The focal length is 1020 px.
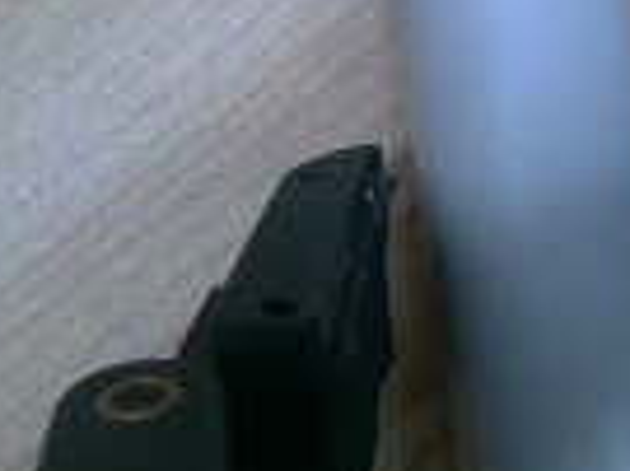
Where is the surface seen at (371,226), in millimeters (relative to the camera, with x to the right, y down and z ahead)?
(5, -1, 86)

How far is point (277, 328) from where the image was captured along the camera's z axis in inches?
2.80

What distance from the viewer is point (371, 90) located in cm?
11.6

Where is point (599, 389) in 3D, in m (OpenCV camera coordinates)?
(0.028, 0.015, 0.098)

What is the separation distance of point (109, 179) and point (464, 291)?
0.05 metres

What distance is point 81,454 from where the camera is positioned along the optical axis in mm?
67

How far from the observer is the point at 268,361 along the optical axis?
7.2cm

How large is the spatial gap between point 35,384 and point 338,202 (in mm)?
53

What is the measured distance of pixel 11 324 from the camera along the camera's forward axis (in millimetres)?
122

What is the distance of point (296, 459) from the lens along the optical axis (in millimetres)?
74

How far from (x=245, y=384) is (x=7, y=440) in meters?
0.06

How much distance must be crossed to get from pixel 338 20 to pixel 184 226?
29 mm

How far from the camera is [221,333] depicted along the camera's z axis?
73 millimetres

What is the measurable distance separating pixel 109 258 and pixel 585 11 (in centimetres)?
6.0

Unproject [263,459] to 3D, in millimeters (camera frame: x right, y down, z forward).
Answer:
(-3, 16, 75)

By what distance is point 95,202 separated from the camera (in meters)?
0.12

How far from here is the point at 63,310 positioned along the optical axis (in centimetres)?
12.1
